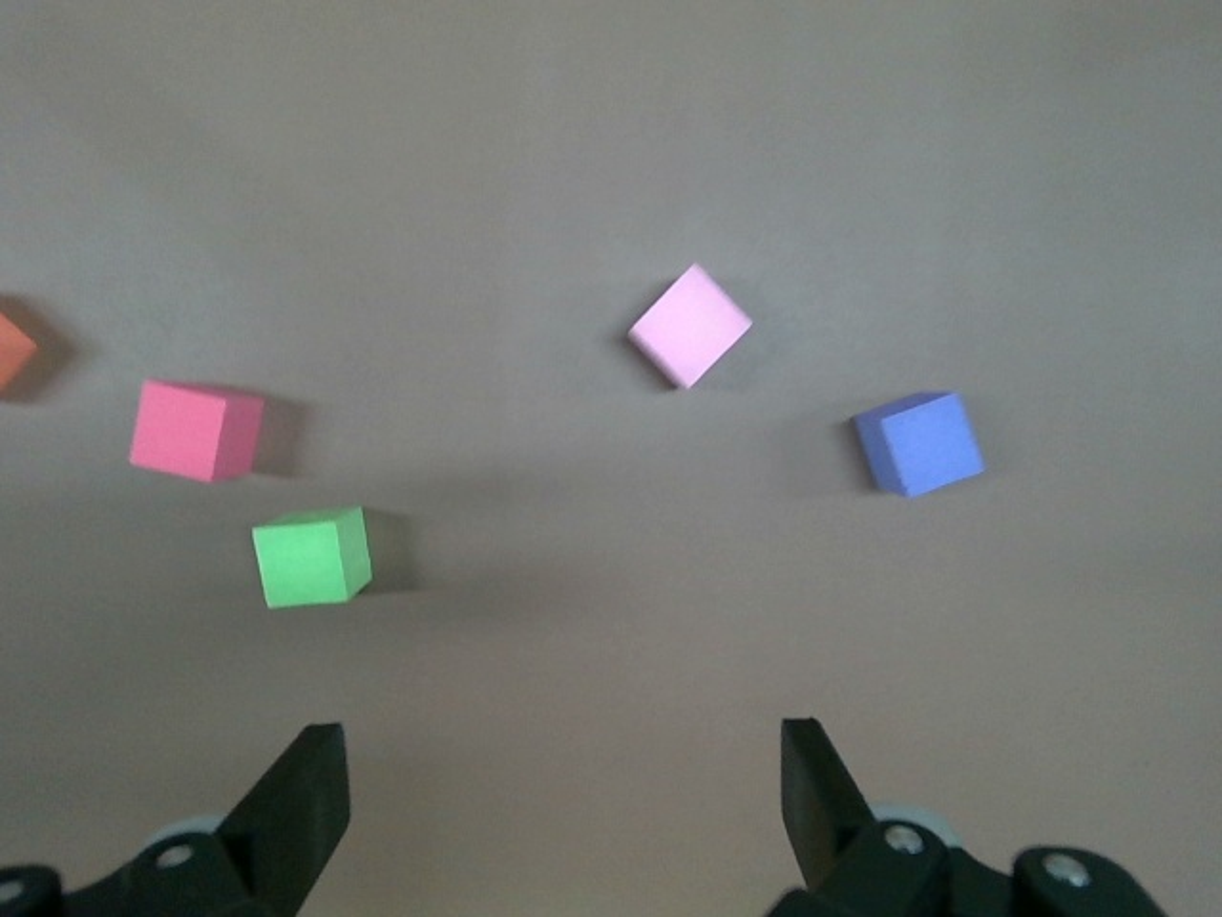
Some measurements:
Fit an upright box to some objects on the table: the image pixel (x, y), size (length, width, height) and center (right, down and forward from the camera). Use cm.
light pink cube: [209, 434]; [6.9, 6.6, 5.8]; [-30.0, -2.4, 54.6] cm
green cube: [319, 556]; [6.7, 6.4, 6.4]; [-21.8, 6.9, 55.4] cm
blue cube: [915, 444]; [6.8, 6.8, 6.0]; [22.2, -1.5, 54.8] cm

